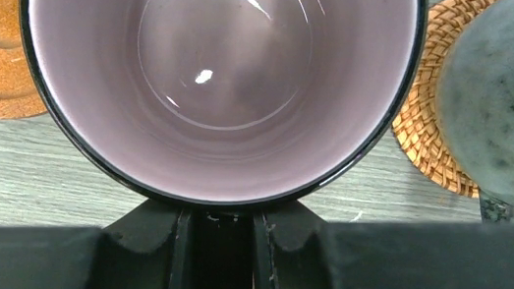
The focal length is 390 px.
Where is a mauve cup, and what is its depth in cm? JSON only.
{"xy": [225, 27], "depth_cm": 13.6}
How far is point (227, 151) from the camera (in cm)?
11.9
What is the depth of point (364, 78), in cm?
10.1
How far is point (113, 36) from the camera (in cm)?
11.5
